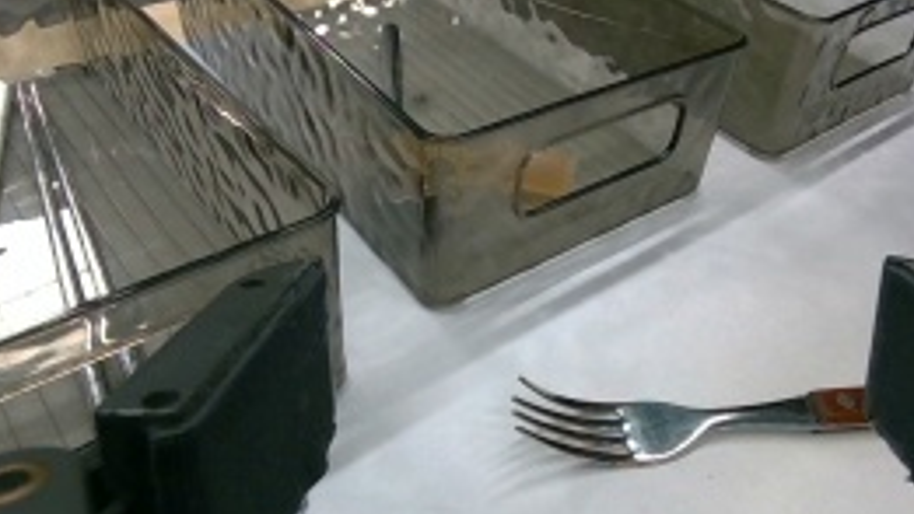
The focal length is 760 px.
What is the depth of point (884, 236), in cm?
34.5
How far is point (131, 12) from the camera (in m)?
0.28
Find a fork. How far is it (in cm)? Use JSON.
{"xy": [642, 431], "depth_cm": 24.9}
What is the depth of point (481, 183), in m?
0.25
